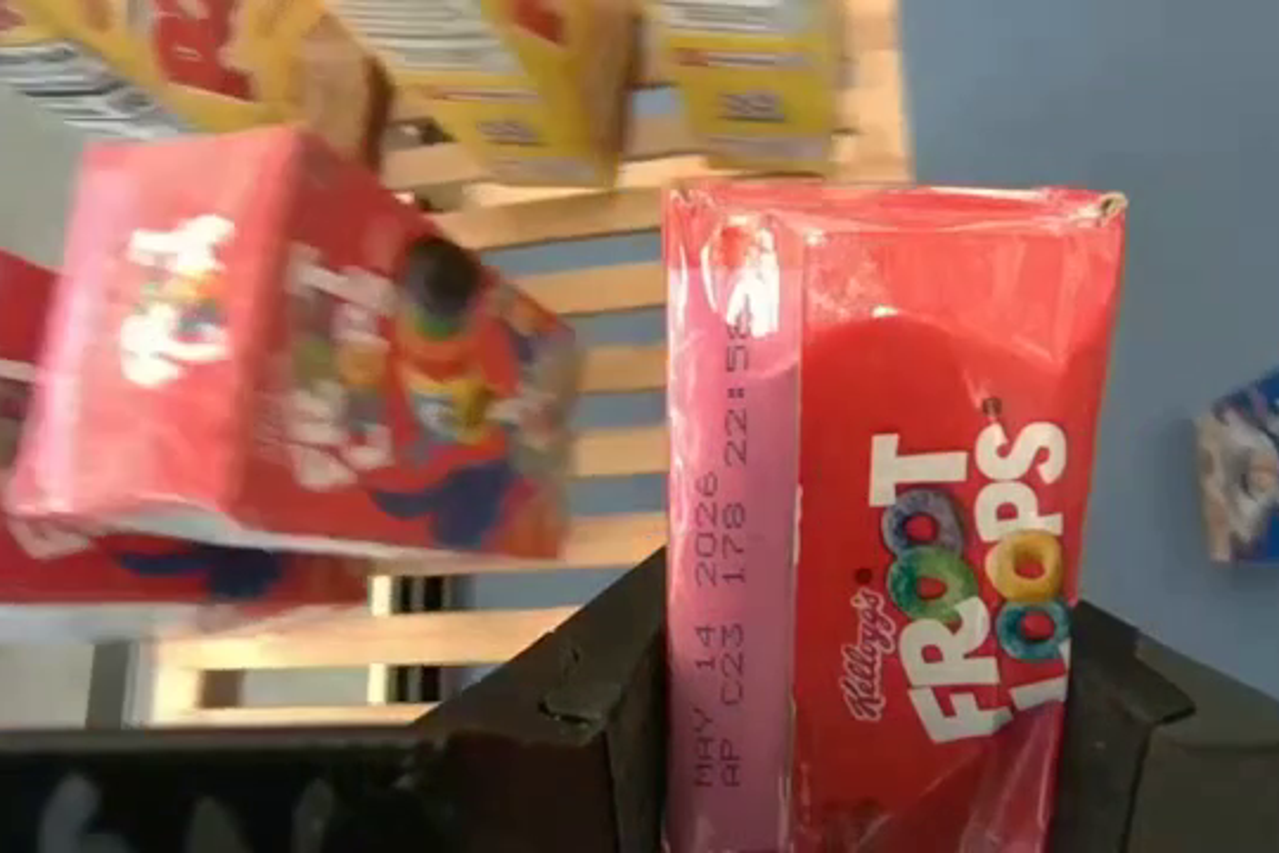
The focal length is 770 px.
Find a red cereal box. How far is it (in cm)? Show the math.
Location: (891, 316)
Endpoints: (671, 517), (1083, 517)
Size in pixels = 1083 − 671 = 412 px
Actual size ≈ 3.5 cm
Depth = focal length × actual size ÷ size in pixels = 770 × 3.5 ÷ 412 = 6.5 cm
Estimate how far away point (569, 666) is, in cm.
6.7
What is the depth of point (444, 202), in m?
0.265
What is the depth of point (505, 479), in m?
0.200
